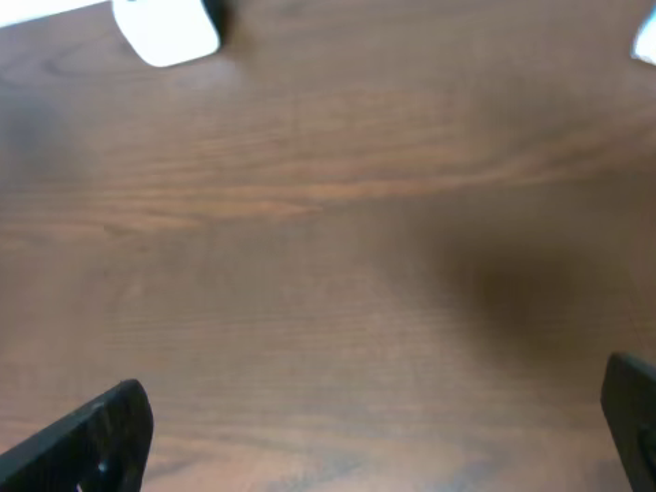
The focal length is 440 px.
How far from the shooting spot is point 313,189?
362 mm

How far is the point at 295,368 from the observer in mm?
304

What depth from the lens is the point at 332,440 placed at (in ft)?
0.910

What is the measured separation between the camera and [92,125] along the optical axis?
0.482 meters

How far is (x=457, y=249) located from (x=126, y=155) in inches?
13.06

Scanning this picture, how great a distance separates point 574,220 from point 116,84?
0.477 meters

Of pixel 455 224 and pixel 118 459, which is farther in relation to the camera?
pixel 455 224

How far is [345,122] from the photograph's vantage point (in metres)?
0.381

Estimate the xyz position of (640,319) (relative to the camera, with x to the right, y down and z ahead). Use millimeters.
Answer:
(188, 44, 251)

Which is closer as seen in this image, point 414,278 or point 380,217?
point 414,278

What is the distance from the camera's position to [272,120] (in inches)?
16.02

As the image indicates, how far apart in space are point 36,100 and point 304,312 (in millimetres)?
437

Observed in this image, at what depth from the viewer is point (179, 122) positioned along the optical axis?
17.47 inches

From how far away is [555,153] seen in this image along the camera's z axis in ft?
1.020

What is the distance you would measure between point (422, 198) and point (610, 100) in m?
0.160

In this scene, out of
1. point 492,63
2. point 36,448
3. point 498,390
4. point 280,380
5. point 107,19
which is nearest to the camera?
point 36,448

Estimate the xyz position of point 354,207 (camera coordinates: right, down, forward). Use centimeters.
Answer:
(2.1, -3.0, 34.3)
